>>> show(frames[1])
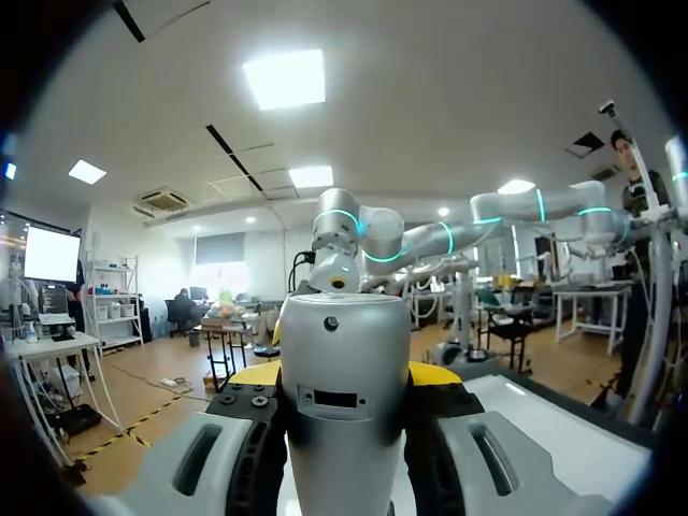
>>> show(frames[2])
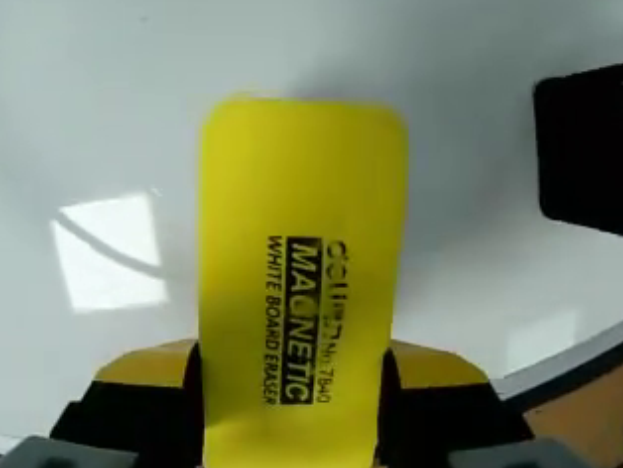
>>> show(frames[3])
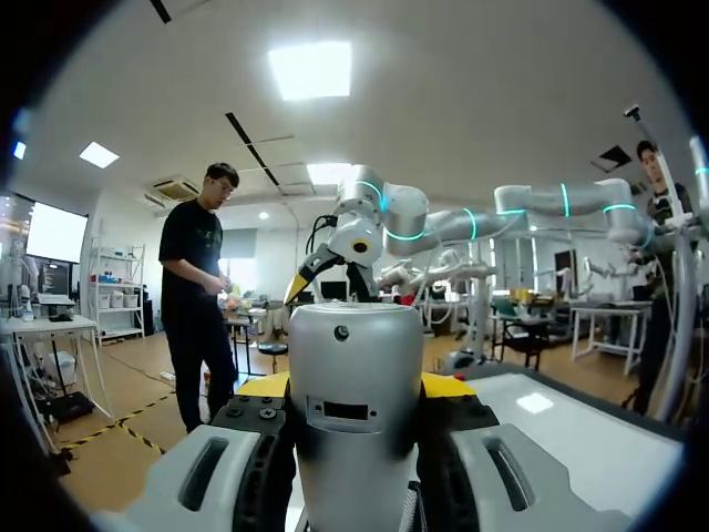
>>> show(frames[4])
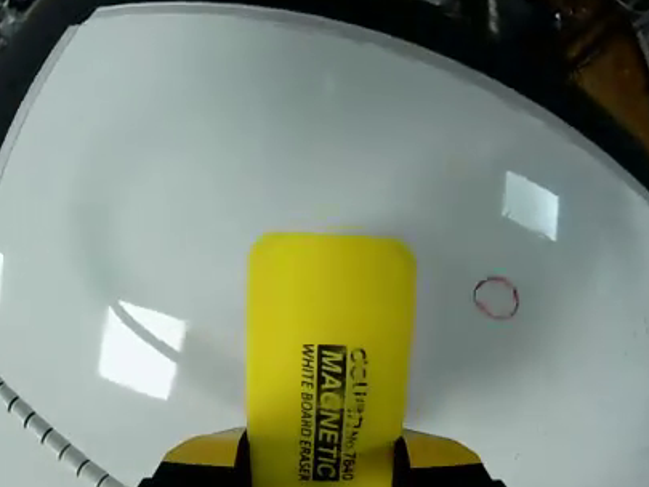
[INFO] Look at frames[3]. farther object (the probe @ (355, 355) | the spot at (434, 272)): The spot at (434, 272)
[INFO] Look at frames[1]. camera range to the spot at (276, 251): 4.8m
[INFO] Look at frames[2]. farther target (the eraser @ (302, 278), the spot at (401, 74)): The spot at (401, 74)
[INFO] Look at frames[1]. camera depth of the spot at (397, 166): 2.9m
